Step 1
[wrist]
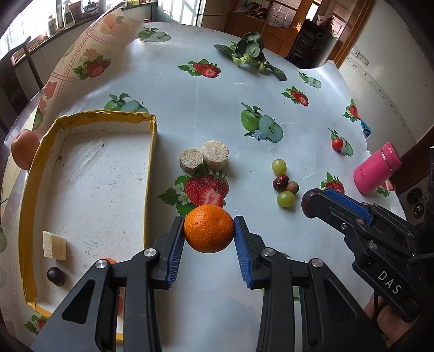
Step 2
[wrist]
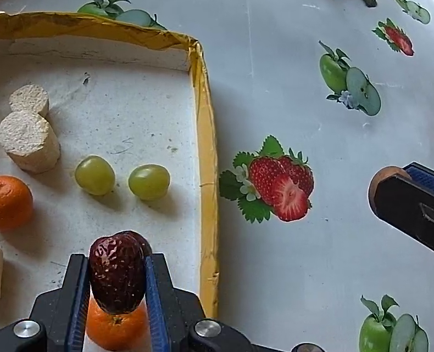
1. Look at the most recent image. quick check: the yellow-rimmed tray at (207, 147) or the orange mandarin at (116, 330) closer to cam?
the orange mandarin
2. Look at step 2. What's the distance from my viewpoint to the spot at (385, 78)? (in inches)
15.2 inches
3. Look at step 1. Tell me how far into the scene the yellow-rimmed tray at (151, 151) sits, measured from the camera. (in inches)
7.5 inches
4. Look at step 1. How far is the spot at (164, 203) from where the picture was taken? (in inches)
8.1 inches
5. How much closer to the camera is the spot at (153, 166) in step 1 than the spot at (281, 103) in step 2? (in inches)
3.3 inches
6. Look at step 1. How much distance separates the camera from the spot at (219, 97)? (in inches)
11.4 inches
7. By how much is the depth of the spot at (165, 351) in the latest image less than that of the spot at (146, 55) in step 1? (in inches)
8.2 inches
